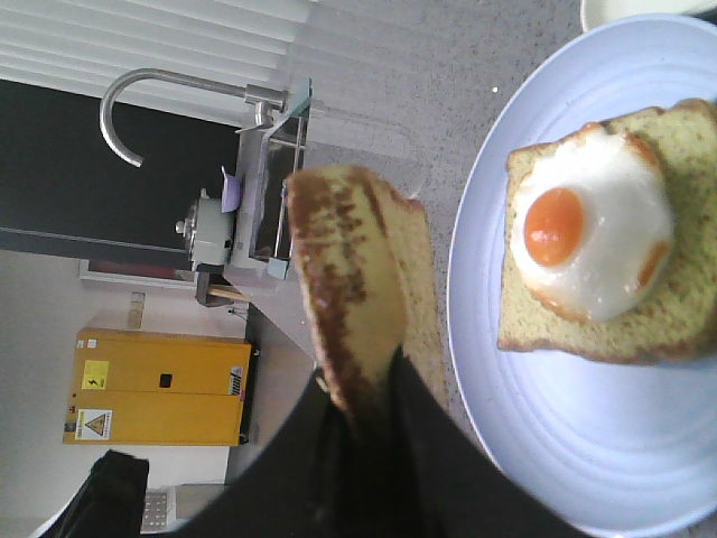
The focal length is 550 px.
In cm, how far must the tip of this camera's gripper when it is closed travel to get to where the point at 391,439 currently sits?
2.2

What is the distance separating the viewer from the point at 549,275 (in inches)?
10.28

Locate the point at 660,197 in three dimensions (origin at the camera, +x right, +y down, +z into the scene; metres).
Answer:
(0.116, -0.022, 0.211)

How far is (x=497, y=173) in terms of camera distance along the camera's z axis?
13.26 inches

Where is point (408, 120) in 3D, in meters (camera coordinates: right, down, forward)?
(0.052, -0.132, 0.539)

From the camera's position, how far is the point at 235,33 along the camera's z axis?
122.7 centimetres

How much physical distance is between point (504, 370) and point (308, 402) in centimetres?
25.0

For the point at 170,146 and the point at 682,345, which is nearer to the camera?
the point at 682,345

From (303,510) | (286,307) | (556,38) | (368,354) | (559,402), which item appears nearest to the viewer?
(303,510)

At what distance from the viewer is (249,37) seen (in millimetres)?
1244

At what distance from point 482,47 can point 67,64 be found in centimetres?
149.5

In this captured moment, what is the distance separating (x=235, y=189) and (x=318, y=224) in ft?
5.79

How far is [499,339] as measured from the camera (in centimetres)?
30.6

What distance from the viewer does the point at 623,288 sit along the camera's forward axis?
21.8 cm

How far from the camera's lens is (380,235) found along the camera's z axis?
104mm

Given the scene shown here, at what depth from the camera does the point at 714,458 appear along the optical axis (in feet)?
0.68

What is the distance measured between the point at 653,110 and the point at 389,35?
0.45 m

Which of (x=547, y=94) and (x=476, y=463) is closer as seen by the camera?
(x=476, y=463)

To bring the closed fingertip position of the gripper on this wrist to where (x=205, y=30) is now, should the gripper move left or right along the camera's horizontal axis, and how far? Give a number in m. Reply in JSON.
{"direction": "left", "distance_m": 0.336}

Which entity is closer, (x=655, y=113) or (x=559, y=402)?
(x=655, y=113)

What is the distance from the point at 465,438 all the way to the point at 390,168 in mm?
497

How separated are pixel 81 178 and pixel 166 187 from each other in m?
0.28

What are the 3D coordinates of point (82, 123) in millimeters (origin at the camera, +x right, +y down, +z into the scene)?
(-926, -449, 1889)

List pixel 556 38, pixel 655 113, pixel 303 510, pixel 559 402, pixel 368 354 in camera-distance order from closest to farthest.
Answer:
pixel 303 510 → pixel 368 354 → pixel 655 113 → pixel 559 402 → pixel 556 38

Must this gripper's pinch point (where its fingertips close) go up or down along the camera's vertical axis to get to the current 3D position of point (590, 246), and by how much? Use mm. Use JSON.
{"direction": "up", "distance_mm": 36}

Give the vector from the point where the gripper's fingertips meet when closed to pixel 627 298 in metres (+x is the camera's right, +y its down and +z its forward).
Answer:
(0.104, -0.015, 0.101)

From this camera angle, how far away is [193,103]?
6.087ft
